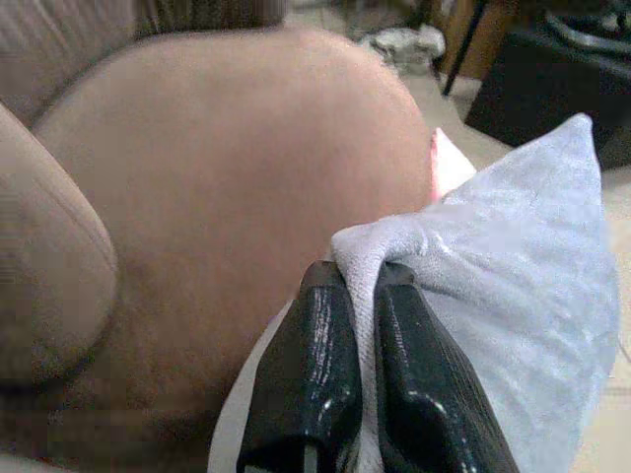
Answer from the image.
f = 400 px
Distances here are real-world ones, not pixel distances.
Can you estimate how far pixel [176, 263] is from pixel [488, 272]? Straight line: 30.2 cm.
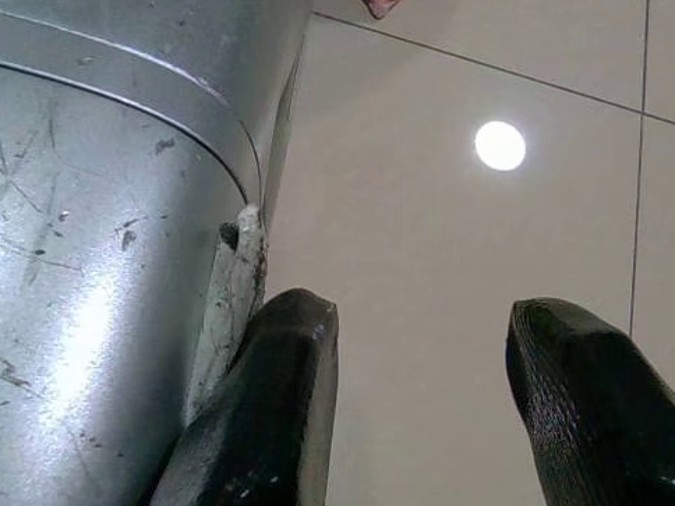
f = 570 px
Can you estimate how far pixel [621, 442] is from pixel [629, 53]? Straight line: 80.8 cm.
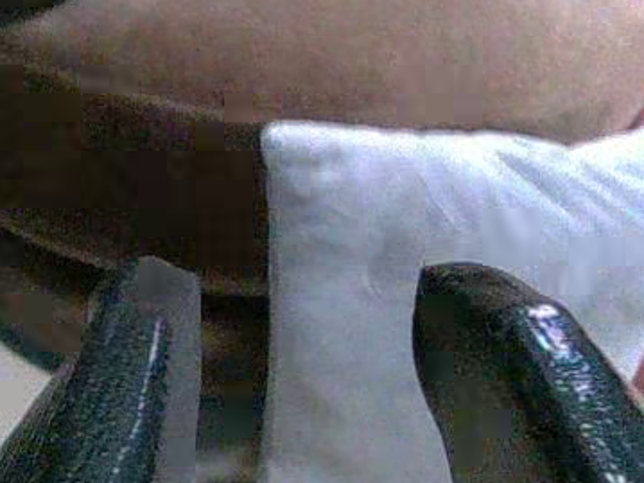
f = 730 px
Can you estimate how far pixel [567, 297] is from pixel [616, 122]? Straight line: 19.1 cm.
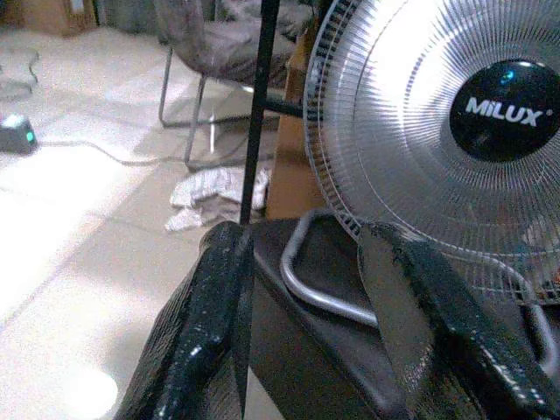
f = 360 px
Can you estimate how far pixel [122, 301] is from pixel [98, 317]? Straight line: 6.4 cm.
